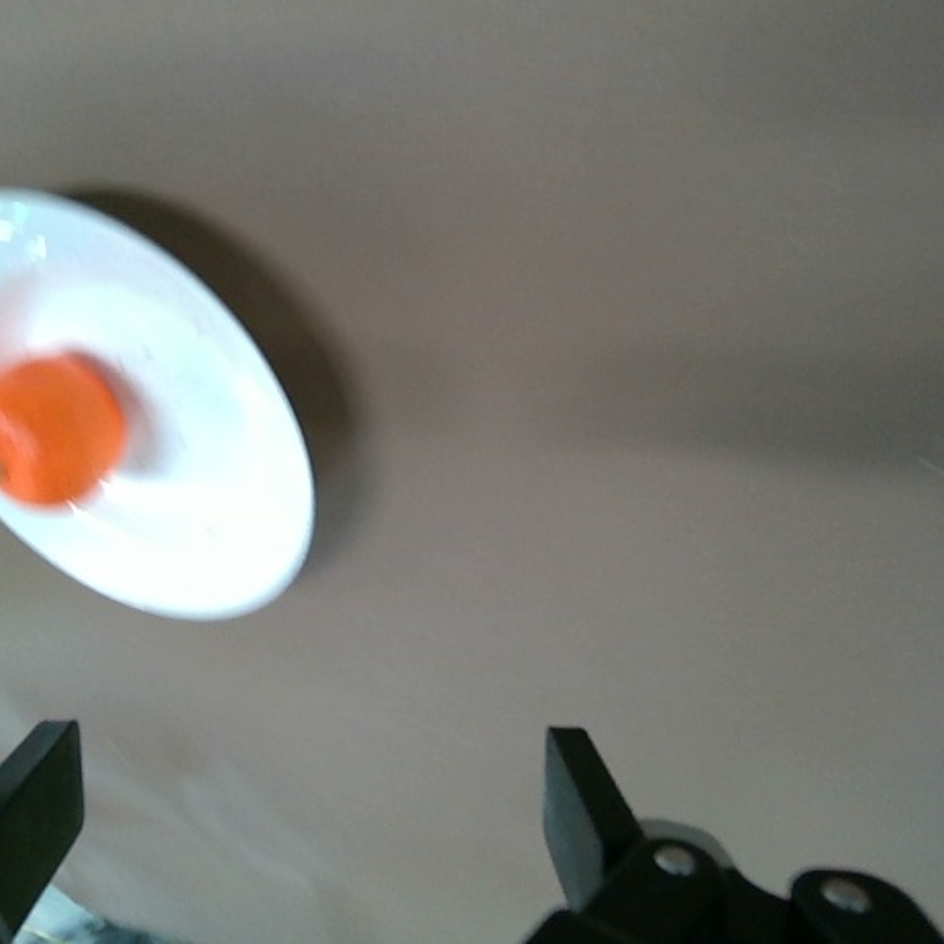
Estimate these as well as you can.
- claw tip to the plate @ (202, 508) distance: 10 inches.
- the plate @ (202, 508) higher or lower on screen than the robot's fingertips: Higher.
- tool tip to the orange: 10 inches.
